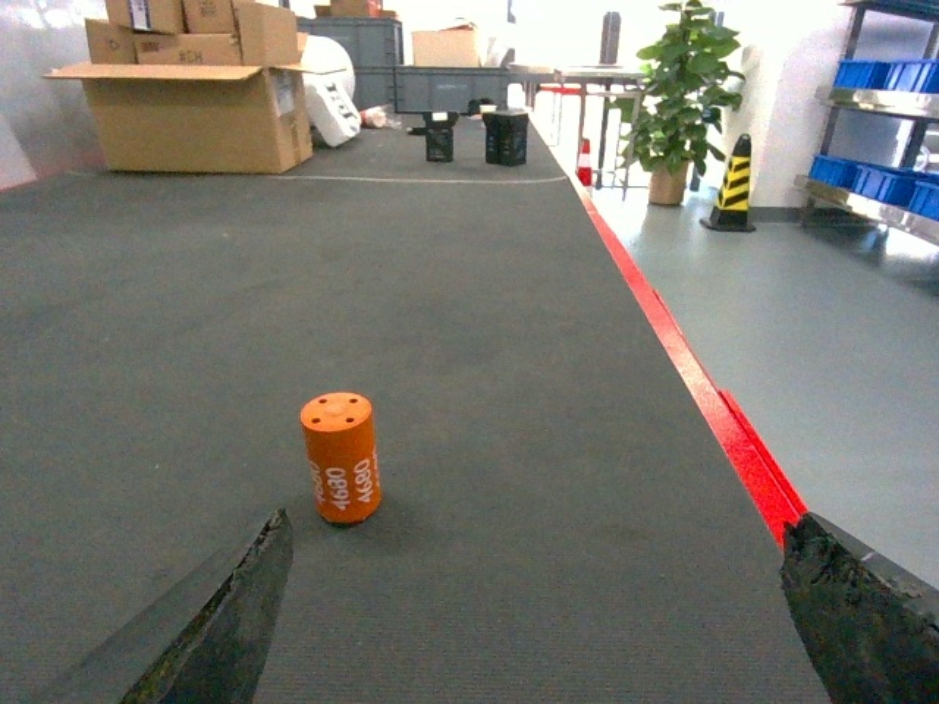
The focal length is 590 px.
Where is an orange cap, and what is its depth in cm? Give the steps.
Position in the image: (341, 458)
Endpoints: (333, 392), (350, 524)
Size in pixels = √((350 - 333)² + (524 - 392)²) = 133 px
Physical size ≈ 8.8 cm
Distance = focal length · physical size / size in pixels = 590 · 8.8 / 133 = 39.0 cm
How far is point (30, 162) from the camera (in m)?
1.39
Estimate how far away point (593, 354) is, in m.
0.62
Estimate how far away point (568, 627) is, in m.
0.32
